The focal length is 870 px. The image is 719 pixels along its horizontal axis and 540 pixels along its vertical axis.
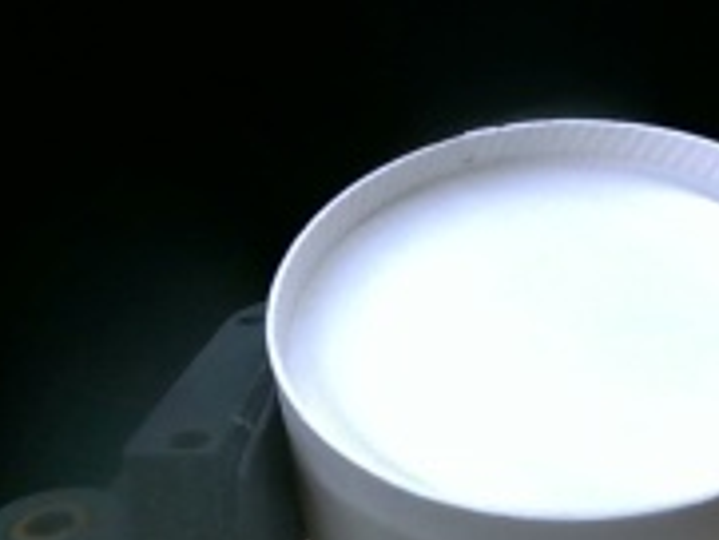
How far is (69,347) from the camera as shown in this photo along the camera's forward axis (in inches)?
30.54

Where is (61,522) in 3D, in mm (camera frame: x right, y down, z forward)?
(-22, 19, 69)

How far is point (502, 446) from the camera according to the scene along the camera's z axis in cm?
7.0

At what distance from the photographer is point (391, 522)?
0.223 feet

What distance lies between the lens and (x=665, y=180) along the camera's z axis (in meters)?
0.090

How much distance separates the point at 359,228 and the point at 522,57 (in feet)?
3.045

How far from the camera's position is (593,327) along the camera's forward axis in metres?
0.078

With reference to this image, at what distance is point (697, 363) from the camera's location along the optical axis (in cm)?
7.3

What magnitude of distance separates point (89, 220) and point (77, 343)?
108 mm

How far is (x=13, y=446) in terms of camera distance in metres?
0.772

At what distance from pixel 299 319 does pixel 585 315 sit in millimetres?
27

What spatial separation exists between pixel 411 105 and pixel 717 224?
0.838 meters

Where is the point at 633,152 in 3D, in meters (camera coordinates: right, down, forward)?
(0.030, -0.013, 0.092)

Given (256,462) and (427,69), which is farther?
(427,69)

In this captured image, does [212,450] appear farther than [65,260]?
No

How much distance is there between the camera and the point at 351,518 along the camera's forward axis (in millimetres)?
72

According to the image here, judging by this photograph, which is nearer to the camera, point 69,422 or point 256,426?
point 256,426
